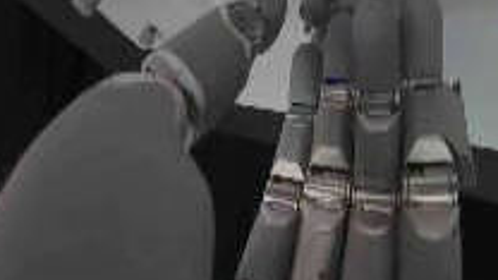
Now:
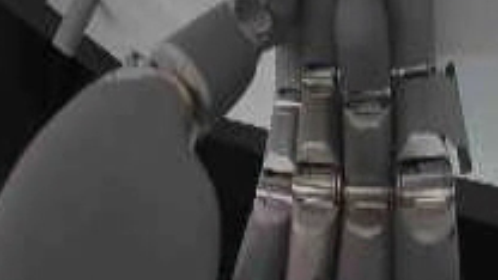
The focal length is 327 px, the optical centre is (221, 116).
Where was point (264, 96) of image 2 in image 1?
[282, 68]
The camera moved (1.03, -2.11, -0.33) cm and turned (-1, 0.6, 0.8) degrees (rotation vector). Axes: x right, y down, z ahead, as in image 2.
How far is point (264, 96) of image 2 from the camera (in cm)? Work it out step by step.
Match in image 1: (282, 68)
Lens distortion: too large to triangulate
Depth ≈ 23.9 cm
